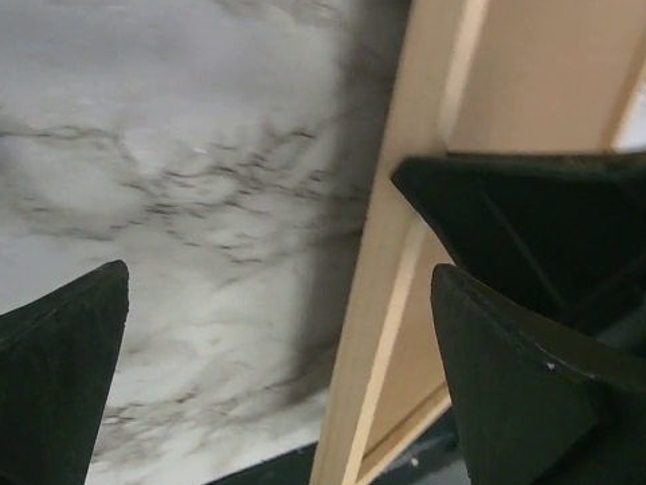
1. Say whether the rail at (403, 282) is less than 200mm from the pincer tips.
Yes.
